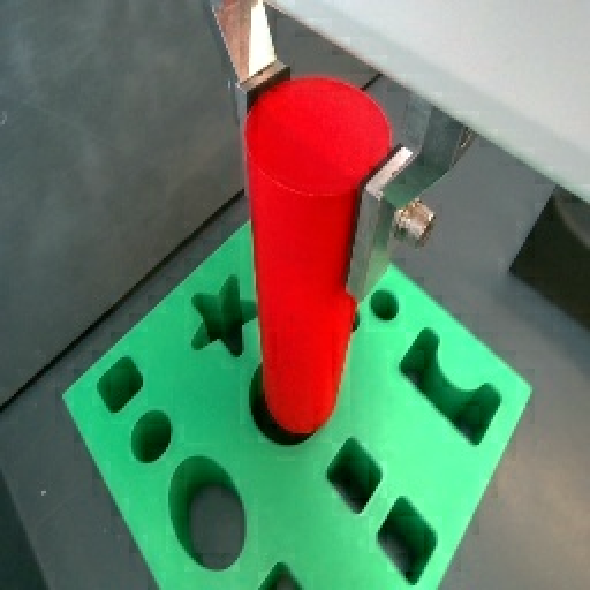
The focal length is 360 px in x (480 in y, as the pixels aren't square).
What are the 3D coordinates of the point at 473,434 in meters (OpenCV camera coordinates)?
(0.139, 0.077, 0.268)

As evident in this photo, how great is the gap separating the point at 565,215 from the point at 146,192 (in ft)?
1.21

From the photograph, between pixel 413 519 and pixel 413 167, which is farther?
pixel 413 519

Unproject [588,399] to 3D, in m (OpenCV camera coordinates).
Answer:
(0.247, 0.063, 0.293)

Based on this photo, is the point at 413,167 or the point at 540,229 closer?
the point at 413,167

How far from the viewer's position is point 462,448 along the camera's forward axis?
22.8 centimetres

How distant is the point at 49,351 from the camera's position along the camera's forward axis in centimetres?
30.7

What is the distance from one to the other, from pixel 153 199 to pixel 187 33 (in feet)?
0.43

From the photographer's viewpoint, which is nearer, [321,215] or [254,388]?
[321,215]

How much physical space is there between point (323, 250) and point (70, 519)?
25.3 cm

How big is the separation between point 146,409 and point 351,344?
14.6cm

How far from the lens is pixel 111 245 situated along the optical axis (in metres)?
0.33

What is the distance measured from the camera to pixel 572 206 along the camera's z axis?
1.169ft

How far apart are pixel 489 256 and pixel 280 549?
0.970 ft

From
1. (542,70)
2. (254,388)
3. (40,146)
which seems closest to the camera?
(542,70)

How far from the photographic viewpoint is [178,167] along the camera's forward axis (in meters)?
0.36

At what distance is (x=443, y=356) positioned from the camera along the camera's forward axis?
25.7 cm

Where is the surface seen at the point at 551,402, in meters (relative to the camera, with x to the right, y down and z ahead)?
(0.216, 0.064, 0.293)

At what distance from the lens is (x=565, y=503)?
25.9cm

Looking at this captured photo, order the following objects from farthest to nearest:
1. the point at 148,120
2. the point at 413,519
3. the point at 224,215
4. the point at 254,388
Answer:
1. the point at 224,215
2. the point at 148,120
3. the point at 254,388
4. the point at 413,519

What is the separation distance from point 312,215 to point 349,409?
15.1cm

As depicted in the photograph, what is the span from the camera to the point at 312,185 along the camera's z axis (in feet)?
0.36

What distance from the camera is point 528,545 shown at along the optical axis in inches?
9.75
